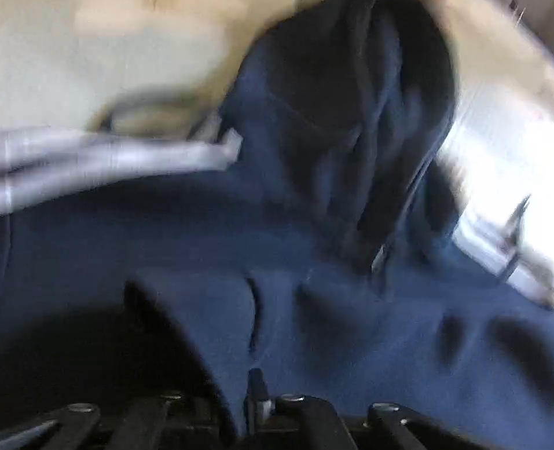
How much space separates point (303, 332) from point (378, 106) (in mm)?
197

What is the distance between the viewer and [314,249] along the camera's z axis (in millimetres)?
236

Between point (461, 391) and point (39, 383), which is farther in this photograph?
point (461, 391)

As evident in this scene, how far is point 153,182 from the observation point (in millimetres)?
211

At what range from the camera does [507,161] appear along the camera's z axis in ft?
1.50

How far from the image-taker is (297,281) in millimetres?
199

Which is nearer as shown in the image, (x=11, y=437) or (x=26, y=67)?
(x=11, y=437)

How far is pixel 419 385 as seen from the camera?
19.9cm

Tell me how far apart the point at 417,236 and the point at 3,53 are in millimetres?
325

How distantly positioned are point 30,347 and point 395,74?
345 mm

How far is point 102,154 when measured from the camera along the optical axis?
0.20m

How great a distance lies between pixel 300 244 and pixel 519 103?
60.9 centimetres

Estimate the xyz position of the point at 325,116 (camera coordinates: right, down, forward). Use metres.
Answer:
(0.033, -0.074, 0.290)

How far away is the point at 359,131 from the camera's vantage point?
28.4 cm

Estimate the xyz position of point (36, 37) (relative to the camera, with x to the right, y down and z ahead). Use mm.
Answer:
(-187, -157, 288)

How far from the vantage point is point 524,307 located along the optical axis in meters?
0.29

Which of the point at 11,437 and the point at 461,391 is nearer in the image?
the point at 11,437

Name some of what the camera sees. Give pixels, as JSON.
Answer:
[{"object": "navy fabric", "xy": [224, 323]}]
